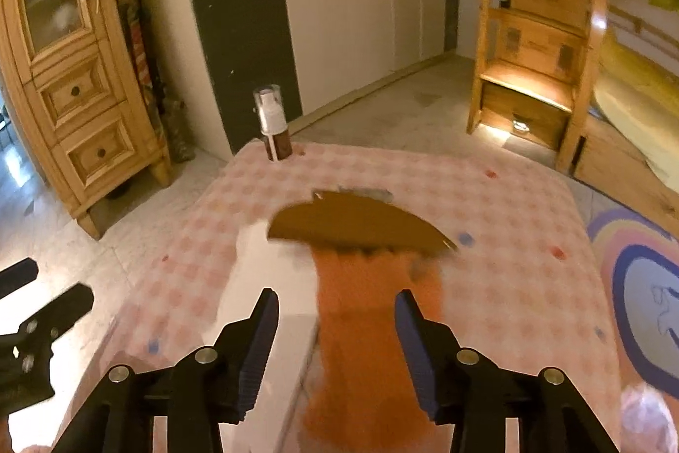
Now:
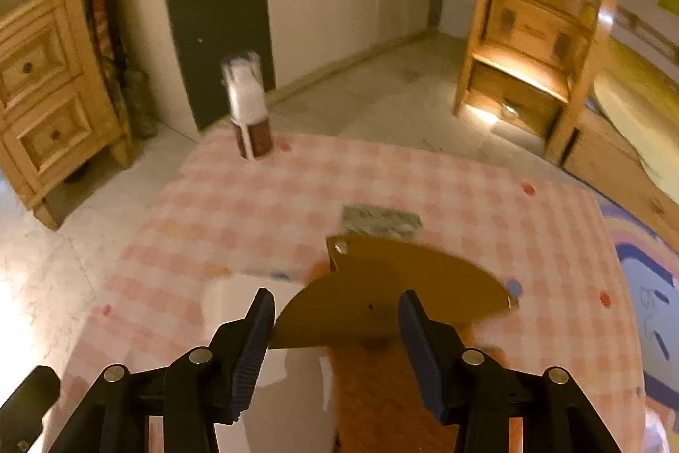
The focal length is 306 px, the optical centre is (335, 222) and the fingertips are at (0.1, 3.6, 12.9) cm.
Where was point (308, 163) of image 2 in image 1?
[317, 163]
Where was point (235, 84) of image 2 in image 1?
[263, 106]
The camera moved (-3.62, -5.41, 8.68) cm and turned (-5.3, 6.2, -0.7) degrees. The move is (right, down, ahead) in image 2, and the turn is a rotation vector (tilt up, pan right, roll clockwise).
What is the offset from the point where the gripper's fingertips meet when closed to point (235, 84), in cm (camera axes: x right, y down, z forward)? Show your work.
In image 1: (263, 106)
Lens distortion: too large to triangulate
Depth ~ 21.8 cm
Right of the camera ~ -8.0 cm
Down from the camera ~ -11.1 cm
From the fingertips = (right, down, depth) - fingertips = (-8.0, -11.1, 21.8) - (0.1, 3.6, 12.9) = (-8.1, -14.7, 8.9) cm
Would closing now pinch that exact spot? no
